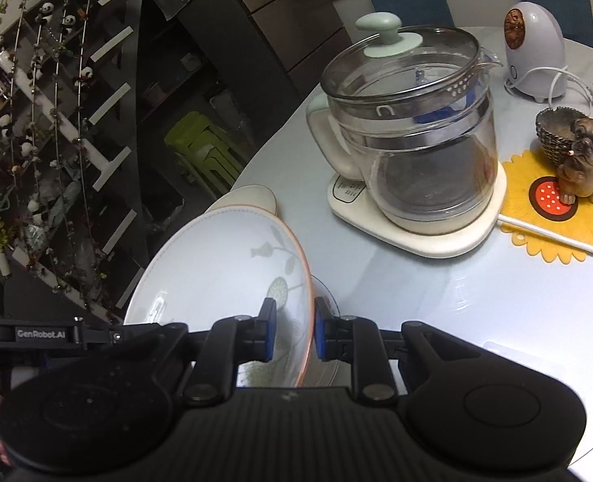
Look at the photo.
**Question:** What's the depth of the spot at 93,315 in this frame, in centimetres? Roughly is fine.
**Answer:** 119

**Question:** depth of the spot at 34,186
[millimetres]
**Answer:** 868

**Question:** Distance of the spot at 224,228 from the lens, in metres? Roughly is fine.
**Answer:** 0.19

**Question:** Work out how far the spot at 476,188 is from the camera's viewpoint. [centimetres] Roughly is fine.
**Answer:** 24

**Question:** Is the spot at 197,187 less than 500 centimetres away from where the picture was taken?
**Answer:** Yes

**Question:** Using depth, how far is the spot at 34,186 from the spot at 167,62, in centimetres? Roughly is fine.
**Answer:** 149

